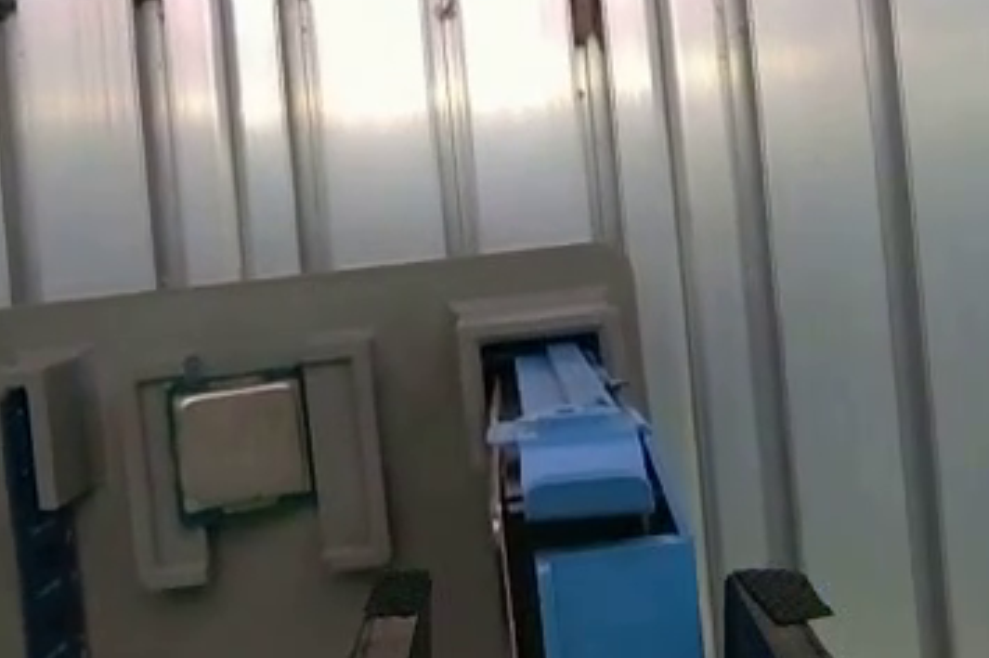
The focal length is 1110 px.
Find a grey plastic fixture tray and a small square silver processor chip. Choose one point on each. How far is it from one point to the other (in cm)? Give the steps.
Grey plastic fixture tray: at (422, 444), depth: about 29.1 cm
Small square silver processor chip: at (235, 444), depth: about 28.2 cm
Offset across the image: about 4.7 cm
Depth offset = 29.1 - 28.2 = 0.9 cm
Distance = sqrt(offset across the image^2 + depth offset^2) = sqrt(4.7^2 + 0.9^2) = 4.8 cm
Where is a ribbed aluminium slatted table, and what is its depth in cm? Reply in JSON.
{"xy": [965, 235], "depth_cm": 30.7}
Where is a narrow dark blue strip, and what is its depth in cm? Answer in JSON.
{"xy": [48, 556], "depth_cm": 27.7}
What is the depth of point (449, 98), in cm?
31.0
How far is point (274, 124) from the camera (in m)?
0.303
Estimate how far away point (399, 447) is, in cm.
29.1
